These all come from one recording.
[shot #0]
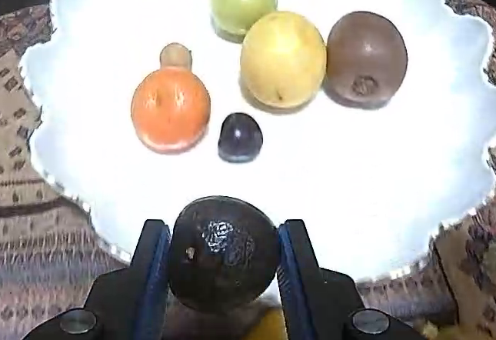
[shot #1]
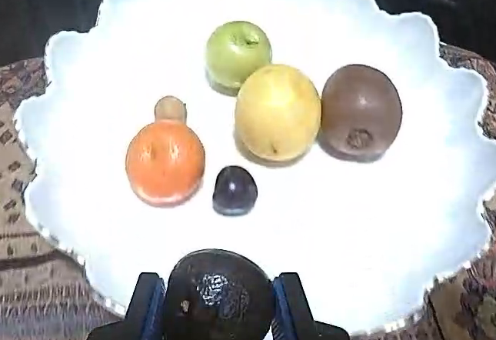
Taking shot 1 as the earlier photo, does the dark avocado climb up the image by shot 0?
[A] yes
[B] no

A

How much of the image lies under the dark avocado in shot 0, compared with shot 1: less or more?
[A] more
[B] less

A

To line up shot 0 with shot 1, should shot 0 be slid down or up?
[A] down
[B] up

A

